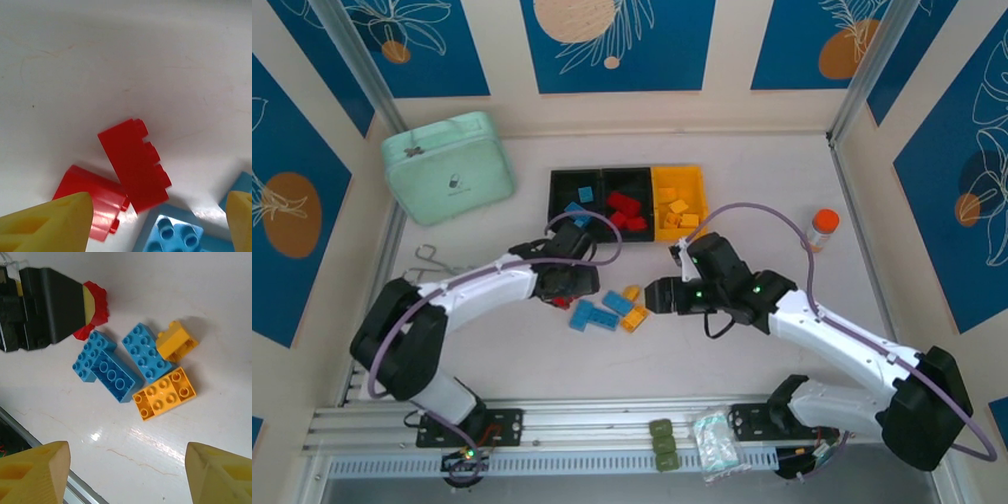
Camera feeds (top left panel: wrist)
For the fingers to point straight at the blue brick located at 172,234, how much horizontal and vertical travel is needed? The offset is 8 mm to the right and 38 mm down.
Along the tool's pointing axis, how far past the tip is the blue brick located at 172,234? 12 mm along the approach axis.
